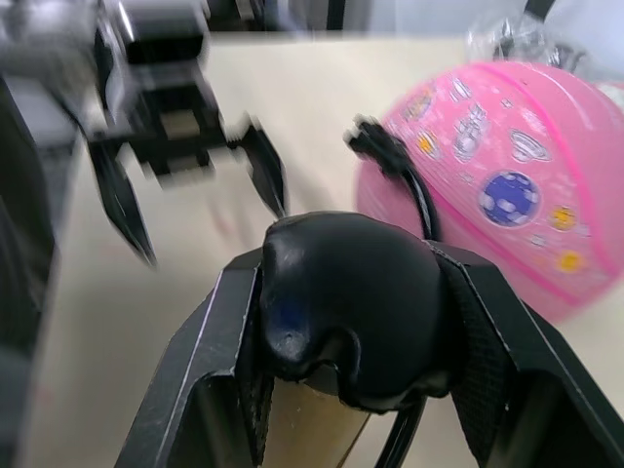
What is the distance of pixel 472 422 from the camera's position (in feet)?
0.218

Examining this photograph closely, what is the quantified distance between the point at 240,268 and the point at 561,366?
0.057 meters

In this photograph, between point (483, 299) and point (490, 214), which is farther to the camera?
point (490, 214)

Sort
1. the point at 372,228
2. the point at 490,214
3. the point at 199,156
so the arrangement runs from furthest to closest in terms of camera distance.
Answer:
1. the point at 199,156
2. the point at 490,214
3. the point at 372,228

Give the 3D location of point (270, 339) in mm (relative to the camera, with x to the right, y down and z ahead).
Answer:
(-7, 18, 63)

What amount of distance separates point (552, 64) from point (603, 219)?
0.530 metres

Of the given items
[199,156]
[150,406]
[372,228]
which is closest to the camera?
[150,406]

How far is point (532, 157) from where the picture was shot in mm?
187

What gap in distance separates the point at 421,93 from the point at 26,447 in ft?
0.998

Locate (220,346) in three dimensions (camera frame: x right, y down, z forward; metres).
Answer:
(-0.014, 0.018, 0.060)

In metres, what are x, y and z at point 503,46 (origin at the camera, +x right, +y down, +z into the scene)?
(0.336, -0.324, 0.650)

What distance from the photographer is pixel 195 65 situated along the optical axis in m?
0.227

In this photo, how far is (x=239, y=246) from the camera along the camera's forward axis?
0.317 meters

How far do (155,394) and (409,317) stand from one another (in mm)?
42

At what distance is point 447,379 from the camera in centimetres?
6.6

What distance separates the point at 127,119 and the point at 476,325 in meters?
0.228

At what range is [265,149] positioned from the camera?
245mm

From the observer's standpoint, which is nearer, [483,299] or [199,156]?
[483,299]

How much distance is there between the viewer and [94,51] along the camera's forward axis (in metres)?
0.259

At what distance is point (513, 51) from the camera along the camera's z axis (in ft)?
2.080

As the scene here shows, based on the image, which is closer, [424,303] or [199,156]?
[424,303]

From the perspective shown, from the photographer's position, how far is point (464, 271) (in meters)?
0.072

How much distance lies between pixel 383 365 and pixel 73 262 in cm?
30.4
